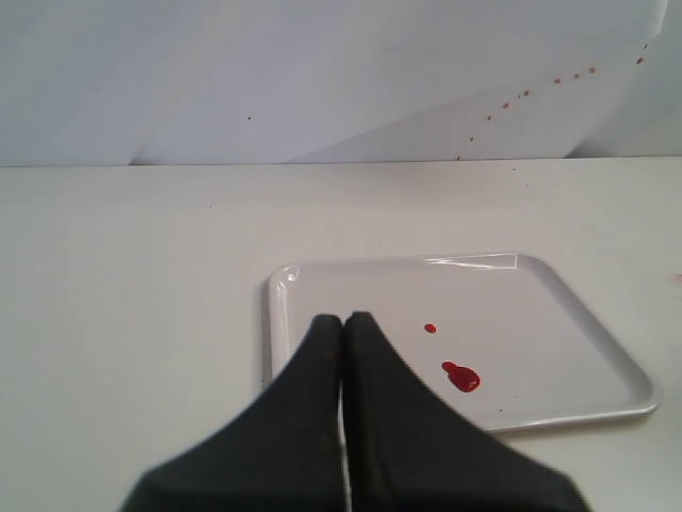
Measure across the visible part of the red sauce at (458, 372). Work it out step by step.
Real size ≈ 2.6 cm
Edges: (448, 361), (475, 389)
Apparent size = √((475 - 448)² + (389 - 361)²) = 39 px
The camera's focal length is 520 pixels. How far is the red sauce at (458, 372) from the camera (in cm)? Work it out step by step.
Distance from the camera = focal length × real size / apparent size = 520 × 2.6 / 39 = 34.7 cm
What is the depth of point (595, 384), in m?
0.363
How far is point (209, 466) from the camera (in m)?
0.063
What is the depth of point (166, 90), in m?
0.614
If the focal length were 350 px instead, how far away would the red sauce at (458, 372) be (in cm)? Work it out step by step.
Distance from the camera = focal length × real size / apparent size = 350 × 2.6 / 39 = 23.3 cm
